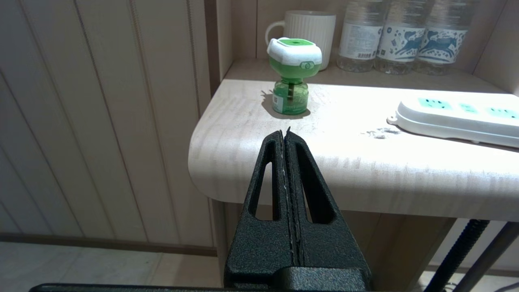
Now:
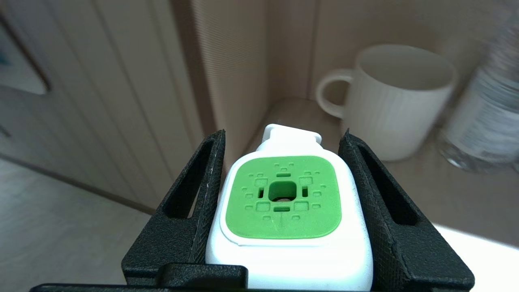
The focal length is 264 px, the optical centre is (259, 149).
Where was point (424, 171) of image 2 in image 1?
[334, 72]
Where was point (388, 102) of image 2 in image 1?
[306, 27]
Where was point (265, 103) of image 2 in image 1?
[230, 52]
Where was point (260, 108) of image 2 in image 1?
[229, 53]
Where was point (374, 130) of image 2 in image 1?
hidden
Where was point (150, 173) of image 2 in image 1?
[104, 180]
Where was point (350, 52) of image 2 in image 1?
[279, 18]
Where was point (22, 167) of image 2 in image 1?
out of view
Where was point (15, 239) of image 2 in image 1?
out of view
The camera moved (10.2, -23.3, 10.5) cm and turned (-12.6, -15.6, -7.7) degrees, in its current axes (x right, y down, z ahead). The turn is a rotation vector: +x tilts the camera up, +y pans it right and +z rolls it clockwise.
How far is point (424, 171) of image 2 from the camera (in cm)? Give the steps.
Same point in image 1: (334, 72)
Lens distortion: small
Without the rotation = (334, 72) rotated by (12.6, 15.6, 7.7) degrees = (451, 6)
Parallax in y = 6 - 171 = -165 px
Pixels from centre = 6 - 149 = -143 px
Depth = (focal length × move down - pixels from centre × move ahead) / parallax = (264 × (-23.3) - (-143) × 10.5) / (-165) = (-6151.2 - (-1501.5)) / (-165) = -4649.7 / (-165) = 28.2 cm
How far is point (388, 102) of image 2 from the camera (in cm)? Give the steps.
Same point in image 1: (306, 27)
Lens distortion: small
Without the rotation = (306, 27) rotated by (12.6, 15.6, 7.7) degrees = (426, -57)
Parallax in y = -57 - 102 = -159 px
Pixels from centre = -57 - 149 = -206 px
Depth = (focal length × move down - pixels from centre × move ahead) / parallax = (264 × (-23.3) - (-206) × 10.5) / (-159) = (-6151.2 - (-2163)) / (-159) = -3988.2 / (-159) = 25.1 cm
